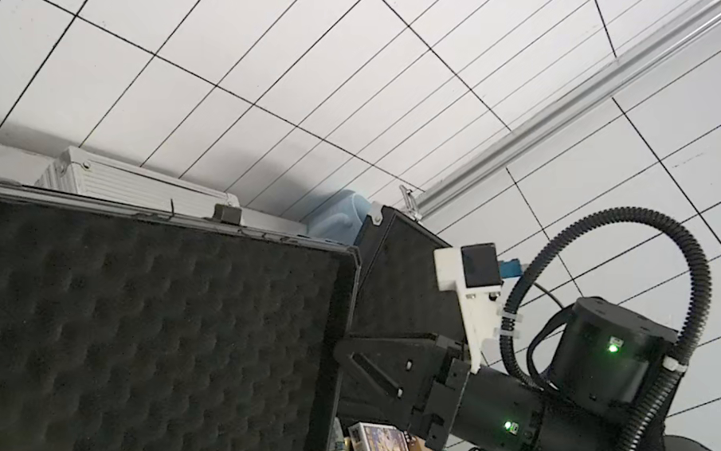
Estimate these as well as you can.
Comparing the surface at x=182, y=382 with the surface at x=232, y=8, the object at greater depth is the surface at x=232, y=8.
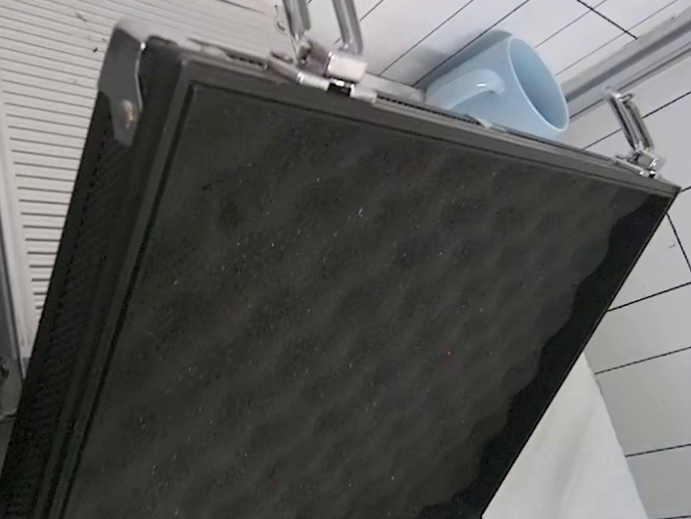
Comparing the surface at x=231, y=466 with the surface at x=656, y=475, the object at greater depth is the surface at x=656, y=475.
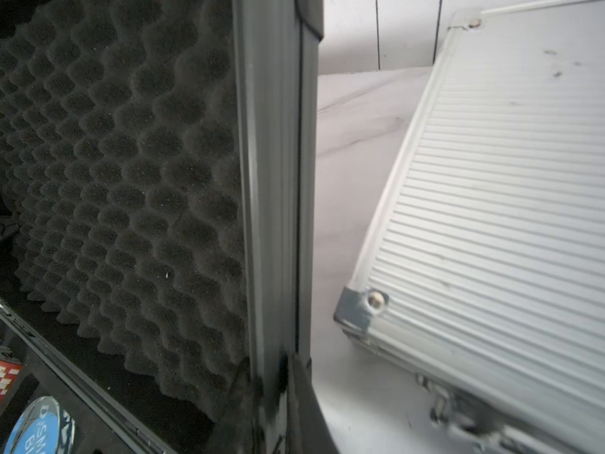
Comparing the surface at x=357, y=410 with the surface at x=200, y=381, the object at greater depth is the surface at x=357, y=410.
